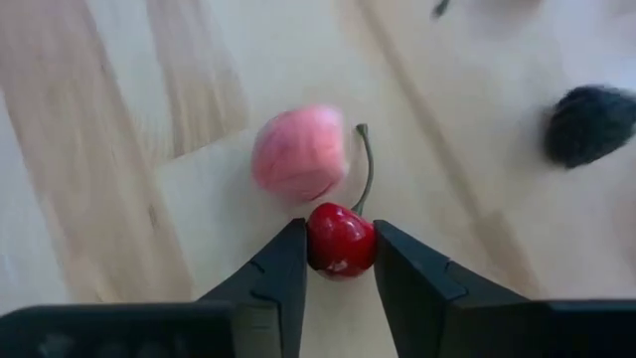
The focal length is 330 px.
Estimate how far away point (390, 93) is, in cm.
12.0
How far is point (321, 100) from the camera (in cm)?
12.1
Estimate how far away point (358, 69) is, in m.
0.121
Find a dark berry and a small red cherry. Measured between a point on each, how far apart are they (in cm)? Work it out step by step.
Dark berry: at (592, 124), depth ≈ 10.1 cm
Small red cherry: at (340, 240), depth ≈ 9.2 cm
Offset across the image ≈ 8.7 cm
Depth offset = 10.1 − 9.2 = 0.9 cm
Distance = √(offset across the image² + depth offset²) = √(8.7² + 0.9²) = 8.7 cm
